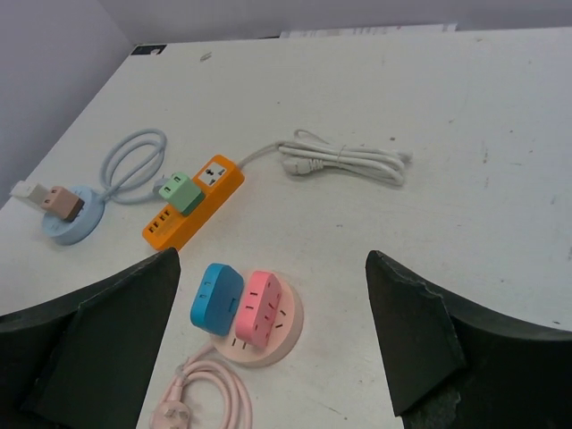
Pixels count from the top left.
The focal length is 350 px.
What's the depth of the pink plug at column 263, row 290 in this frame? (in inches)
=> 12.4
What's the left-right separation from the fingertips to the blue plug at column 215, row 304? (in inches) Count right as positive.
=> -2.4
The pink plug at column 263, row 290 is on the left or the right of the end effector?
=> left
